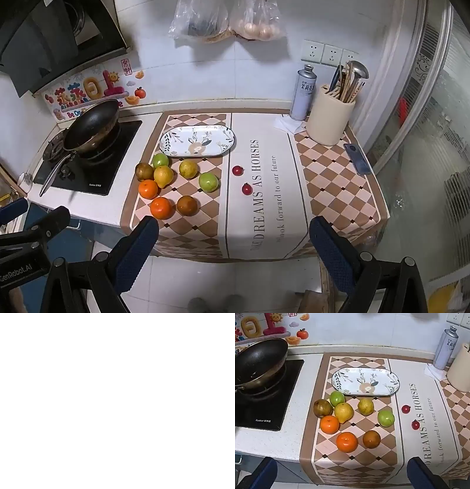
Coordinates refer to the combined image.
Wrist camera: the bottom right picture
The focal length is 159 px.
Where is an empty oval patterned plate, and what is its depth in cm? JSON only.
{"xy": [389, 388], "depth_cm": 61.5}
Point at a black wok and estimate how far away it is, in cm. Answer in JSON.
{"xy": [257, 365], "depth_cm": 65.8}
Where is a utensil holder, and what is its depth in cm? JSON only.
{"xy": [467, 370], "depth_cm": 52.2}
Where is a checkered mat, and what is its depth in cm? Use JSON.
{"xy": [361, 463], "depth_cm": 46.0}
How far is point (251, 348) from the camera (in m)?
0.641
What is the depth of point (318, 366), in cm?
72.4
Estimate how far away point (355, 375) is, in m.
0.664
